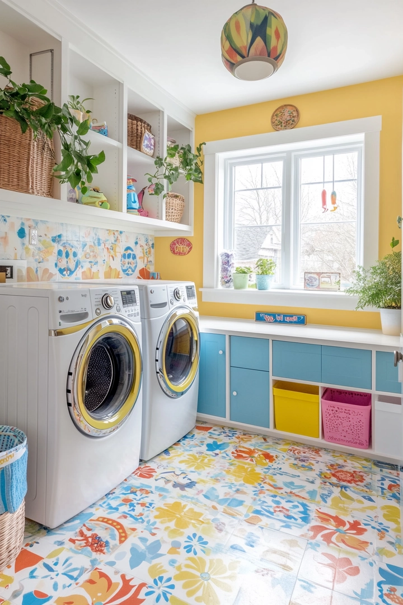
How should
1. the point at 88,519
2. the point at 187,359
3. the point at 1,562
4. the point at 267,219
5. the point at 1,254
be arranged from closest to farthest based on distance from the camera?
the point at 1,562 → the point at 88,519 → the point at 1,254 → the point at 187,359 → the point at 267,219

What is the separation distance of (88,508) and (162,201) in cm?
215

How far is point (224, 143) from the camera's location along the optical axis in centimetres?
328

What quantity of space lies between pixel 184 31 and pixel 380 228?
1.81 meters

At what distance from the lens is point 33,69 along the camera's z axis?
7.18 ft

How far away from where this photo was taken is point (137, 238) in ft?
11.0

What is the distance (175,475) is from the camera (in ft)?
7.27

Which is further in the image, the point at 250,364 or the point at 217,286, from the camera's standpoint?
the point at 217,286

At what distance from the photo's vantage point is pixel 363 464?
7.77ft

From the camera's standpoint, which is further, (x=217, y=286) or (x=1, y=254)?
(x=217, y=286)

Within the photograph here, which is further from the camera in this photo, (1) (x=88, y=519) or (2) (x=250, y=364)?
(2) (x=250, y=364)

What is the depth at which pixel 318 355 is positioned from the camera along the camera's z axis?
8.25ft

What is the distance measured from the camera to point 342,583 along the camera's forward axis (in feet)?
4.80

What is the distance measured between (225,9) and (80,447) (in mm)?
2318

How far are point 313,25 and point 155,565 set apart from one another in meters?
2.75

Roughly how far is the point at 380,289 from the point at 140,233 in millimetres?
1980

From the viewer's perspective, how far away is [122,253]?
3162 millimetres

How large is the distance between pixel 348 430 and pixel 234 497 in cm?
91

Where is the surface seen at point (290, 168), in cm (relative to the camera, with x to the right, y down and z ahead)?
(72, -109, 316)

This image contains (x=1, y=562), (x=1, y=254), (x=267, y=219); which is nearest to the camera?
(x=1, y=562)

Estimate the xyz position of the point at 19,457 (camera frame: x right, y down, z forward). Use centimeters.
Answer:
(-73, 63, 156)

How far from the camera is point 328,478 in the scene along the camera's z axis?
7.21 feet

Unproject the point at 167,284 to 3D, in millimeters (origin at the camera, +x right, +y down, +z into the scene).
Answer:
(-218, -115, 2455)
